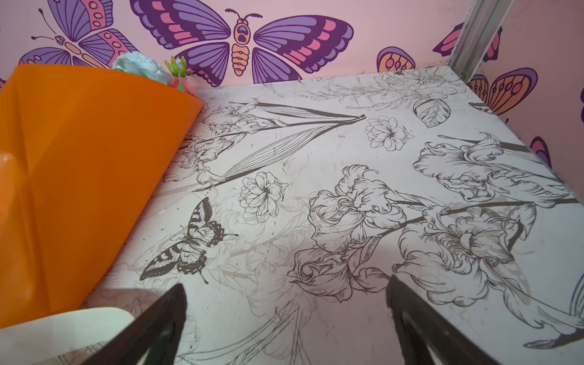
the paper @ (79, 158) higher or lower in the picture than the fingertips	higher
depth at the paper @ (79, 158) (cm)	18.4
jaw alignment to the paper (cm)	left 18.3, up 1.9
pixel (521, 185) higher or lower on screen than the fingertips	higher
